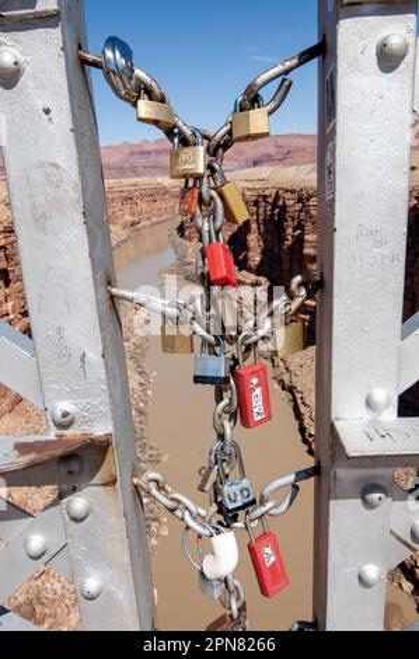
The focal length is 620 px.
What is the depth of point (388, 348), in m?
0.69
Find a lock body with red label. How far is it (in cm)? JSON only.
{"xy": [268, 564], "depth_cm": 77.0}
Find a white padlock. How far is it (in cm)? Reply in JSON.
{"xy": [222, 557], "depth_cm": 74.7}
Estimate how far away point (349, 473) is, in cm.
71.8
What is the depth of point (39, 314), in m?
0.69
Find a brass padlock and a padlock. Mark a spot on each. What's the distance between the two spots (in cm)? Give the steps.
Brass padlock: at (229, 195), depth ≈ 69.4 cm
Padlock: at (252, 390), depth ≈ 72.4 cm
Difference in the image plane ≈ 22.4 cm
Depth difference = 72.4 - 69.4 = 3.0 cm
Total distance = √(difference in the image plane² + depth difference²) = √(22.4² + 3.0²) = 22.6 cm
